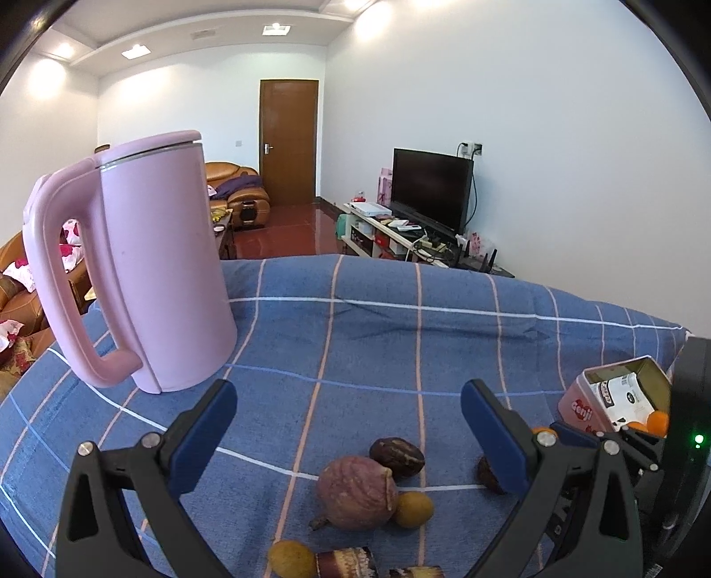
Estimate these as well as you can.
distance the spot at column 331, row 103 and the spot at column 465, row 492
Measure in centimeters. Close to 418 centimeters.
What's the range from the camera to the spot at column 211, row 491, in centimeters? Roughly 14 centimeters.
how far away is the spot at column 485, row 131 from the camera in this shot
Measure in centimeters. 118 centimeters.
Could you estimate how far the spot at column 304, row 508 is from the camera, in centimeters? Around 14 centimeters.
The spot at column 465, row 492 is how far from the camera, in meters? Close to 0.15 meters.
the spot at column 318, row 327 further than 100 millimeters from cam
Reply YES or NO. YES
